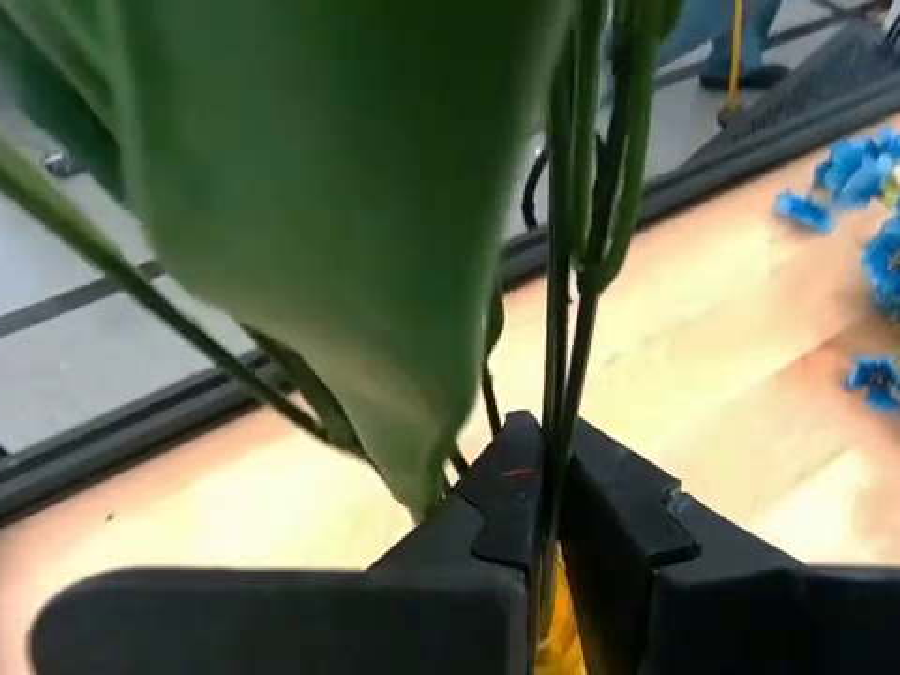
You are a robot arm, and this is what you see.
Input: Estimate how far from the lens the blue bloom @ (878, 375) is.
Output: 292 mm
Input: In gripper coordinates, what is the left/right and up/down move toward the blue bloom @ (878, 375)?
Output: Right by 180 mm and down by 59 mm
